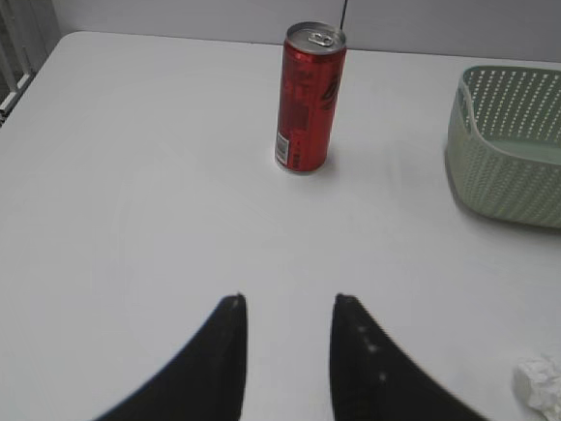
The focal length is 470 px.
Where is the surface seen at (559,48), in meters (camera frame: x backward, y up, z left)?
(-0.713, 0.242, -0.417)

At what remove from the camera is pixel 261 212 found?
483mm

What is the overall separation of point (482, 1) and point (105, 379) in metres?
0.660

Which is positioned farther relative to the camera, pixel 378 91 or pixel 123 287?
pixel 378 91

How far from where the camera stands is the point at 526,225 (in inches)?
19.22

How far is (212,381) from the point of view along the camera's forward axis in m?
0.080

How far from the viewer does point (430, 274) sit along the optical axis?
1.447 ft

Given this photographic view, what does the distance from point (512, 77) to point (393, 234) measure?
22.7cm

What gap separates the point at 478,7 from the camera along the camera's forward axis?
670mm

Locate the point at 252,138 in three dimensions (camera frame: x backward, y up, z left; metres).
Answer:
(-0.562, 0.085, 0.033)

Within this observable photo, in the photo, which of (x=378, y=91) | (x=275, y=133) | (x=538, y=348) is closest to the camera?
(x=538, y=348)

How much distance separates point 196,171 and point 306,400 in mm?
268

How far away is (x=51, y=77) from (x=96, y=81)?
0.059m

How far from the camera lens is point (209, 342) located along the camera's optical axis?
9.3 cm

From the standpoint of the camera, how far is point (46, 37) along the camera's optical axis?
1.417 m

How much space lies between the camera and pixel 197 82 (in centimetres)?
63.6

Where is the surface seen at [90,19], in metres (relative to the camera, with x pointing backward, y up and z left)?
(-0.699, 0.280, 0.279)

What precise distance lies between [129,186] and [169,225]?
0.073 meters

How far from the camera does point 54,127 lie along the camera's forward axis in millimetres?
559

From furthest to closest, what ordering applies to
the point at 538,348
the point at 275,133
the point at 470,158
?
the point at 275,133 > the point at 470,158 > the point at 538,348

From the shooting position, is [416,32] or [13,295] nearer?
[13,295]

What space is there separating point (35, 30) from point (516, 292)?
1.476 m

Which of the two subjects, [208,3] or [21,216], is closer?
[21,216]
